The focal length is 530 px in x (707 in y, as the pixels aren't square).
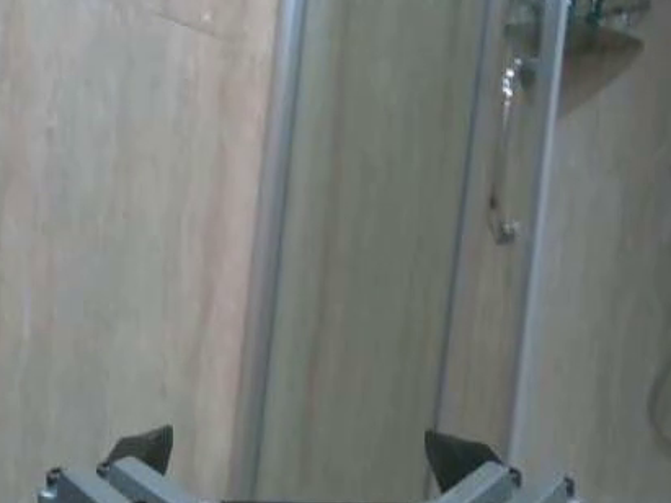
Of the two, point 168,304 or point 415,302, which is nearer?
point 415,302

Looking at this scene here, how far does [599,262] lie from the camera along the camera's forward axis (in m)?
1.277

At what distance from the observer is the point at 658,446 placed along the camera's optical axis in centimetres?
116.2

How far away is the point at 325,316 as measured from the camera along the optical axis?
797 millimetres

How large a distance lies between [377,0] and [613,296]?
0.805 metres

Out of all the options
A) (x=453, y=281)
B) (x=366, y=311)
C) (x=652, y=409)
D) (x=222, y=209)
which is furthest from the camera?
(x=652, y=409)

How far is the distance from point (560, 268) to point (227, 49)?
91.5cm

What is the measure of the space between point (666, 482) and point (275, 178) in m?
0.924

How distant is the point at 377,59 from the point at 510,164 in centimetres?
24.9

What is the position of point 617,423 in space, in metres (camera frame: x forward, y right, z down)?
(1.219, 0.604, 0.281)

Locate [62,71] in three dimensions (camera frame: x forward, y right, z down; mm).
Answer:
(667, -361, -179)

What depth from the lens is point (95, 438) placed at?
73.2 cm

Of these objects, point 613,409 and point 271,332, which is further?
point 613,409

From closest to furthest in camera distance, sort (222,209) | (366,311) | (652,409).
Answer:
1. (366,311)
2. (222,209)
3. (652,409)

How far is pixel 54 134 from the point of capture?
0.666 metres

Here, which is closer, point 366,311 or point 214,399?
point 366,311

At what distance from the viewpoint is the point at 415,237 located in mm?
679

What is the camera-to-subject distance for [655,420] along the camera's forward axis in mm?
1170

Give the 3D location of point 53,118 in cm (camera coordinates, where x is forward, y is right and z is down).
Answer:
(66.3, -37.3, -13.2)

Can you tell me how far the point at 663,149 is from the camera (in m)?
1.204

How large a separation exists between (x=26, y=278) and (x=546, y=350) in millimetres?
1122

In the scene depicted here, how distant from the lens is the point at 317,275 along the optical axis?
821 mm

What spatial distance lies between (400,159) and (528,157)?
165 mm
